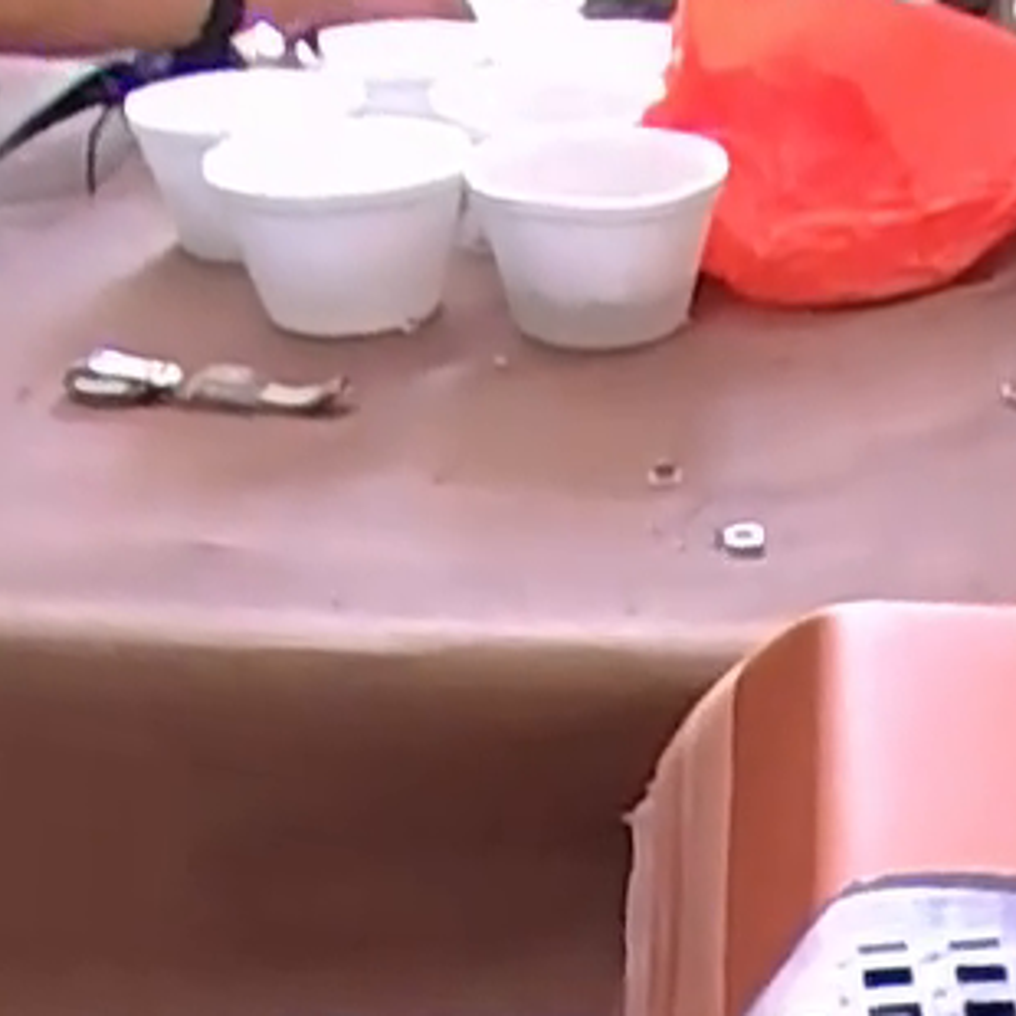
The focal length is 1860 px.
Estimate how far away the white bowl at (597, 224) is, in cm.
100.0
